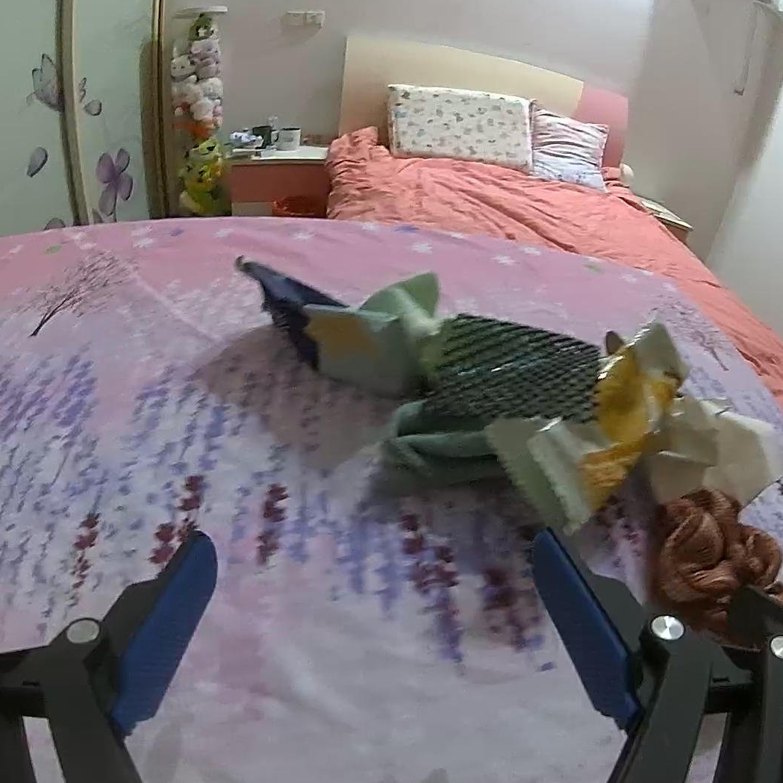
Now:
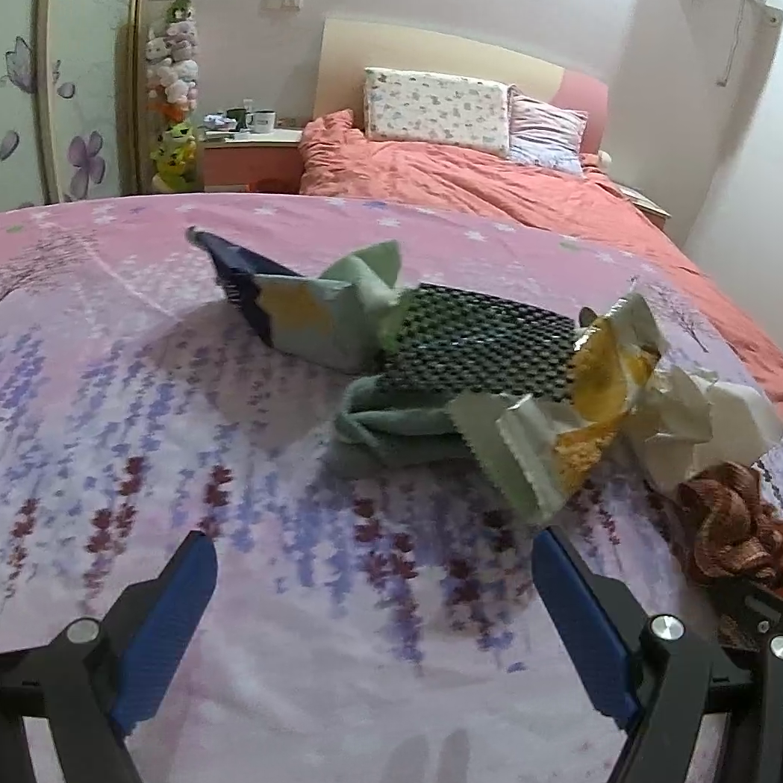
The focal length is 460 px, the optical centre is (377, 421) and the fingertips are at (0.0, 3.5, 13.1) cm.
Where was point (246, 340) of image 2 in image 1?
[294, 365]
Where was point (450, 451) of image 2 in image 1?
[488, 471]
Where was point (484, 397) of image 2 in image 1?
[518, 421]
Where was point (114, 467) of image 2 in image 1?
[174, 484]
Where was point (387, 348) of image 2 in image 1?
[429, 376]
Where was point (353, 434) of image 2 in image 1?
[400, 456]
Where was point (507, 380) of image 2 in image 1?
[538, 406]
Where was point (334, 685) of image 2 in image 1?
[383, 683]
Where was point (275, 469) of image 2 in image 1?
[326, 487]
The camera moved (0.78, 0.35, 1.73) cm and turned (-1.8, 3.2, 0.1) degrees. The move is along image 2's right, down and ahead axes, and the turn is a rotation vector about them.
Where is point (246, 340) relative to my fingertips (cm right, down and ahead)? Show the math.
Match in image 1: (294, 365)
Lens distortion: too large to triangulate
Estimated depth ≈ 23.6 cm
Right of the camera ≈ -7.0 cm
Down from the camera ≈ -4.3 cm
From the fingertips = (right, down, depth) − fingertips = (-7.0, -4.3, 23.6) − (0.0, 3.5, 13.1) = (-7.0, -7.8, 10.5) cm
If I closed now, would that point be between the fingertips? no
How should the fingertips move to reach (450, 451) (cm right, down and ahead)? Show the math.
Match in image 1: (488, 471)
Lens distortion: too large to triangulate
Estimated depth ≈ 18.3 cm
Right of the camera = (x − centre x) × depth ÷ focal length = (450 − 377) × 18.3 ÷ 460 = 2.9 cm
Down from the camera = (y − centre y) × depth ÷ focal length = (451 − 421) × 18.3 ÷ 460 = 1.2 cm
From the fingertips = (right, down, depth) − fingertips = (2.9, 1.2, 18.3) − (0.0, 3.5, 13.1) = (2.9, -2.3, 5.2) cm
If I closed now, would that point be between the fingertips? no
